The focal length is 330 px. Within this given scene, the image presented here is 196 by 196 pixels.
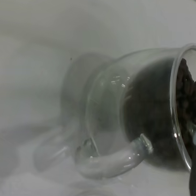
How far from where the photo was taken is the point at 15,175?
0.193 m

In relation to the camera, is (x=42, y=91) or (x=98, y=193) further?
(x=98, y=193)

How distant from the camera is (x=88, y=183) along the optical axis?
0.774ft

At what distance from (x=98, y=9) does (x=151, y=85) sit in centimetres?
9.5

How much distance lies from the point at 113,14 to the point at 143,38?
46 mm

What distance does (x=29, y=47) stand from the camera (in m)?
0.211

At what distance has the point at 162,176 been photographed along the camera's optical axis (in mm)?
312

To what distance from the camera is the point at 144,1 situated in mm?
327

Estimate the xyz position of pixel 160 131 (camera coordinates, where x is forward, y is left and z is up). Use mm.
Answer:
(196, -37, -20)

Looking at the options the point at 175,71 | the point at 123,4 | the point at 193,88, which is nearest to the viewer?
the point at 175,71

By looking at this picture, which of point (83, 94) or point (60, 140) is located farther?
point (83, 94)

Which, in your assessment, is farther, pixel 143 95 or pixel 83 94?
pixel 83 94

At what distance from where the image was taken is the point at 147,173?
294mm

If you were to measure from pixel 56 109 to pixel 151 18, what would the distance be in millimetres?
165

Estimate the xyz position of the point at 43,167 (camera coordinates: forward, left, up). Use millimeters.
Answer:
(208, 34, -44)

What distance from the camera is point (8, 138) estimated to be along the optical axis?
19.2 centimetres

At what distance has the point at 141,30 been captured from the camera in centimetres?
31.7

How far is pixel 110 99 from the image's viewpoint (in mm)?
254

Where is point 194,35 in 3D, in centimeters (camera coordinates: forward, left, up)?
(41.1, -12.1, 7.8)

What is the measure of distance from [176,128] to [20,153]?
0.306 feet

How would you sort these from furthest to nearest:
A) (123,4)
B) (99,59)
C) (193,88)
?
(123,4) → (99,59) → (193,88)

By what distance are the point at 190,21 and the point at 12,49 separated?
272mm

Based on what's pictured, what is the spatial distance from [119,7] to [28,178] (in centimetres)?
17.1
